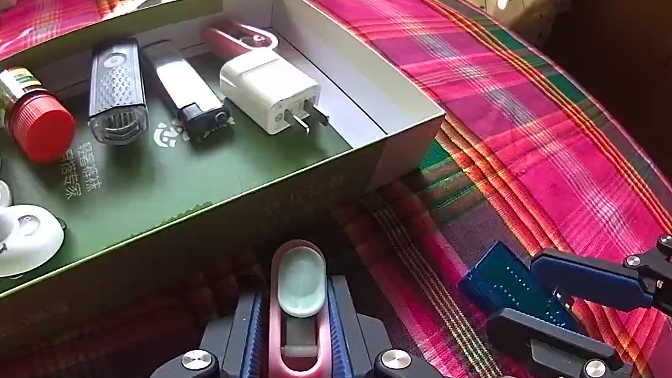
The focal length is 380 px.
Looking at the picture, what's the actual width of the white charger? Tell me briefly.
It measures about 0.047m.

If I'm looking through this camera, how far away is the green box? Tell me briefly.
Estimated at 0.146m.

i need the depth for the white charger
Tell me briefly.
I'd say 0.171m.

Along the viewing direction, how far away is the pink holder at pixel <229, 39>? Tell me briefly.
Depth: 0.198m.

